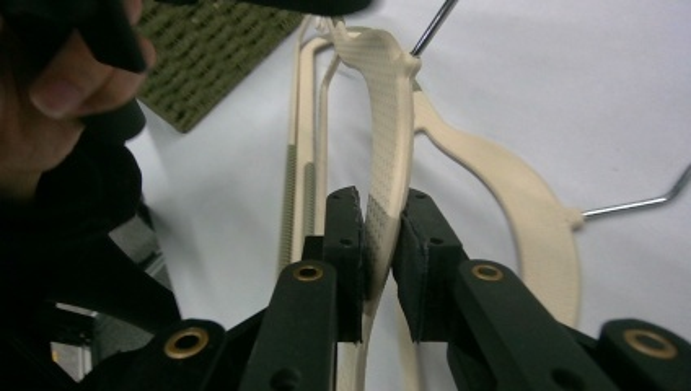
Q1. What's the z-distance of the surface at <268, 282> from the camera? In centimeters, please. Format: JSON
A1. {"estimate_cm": 18.9}

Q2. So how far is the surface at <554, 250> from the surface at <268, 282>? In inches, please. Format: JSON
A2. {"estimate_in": 5.3}

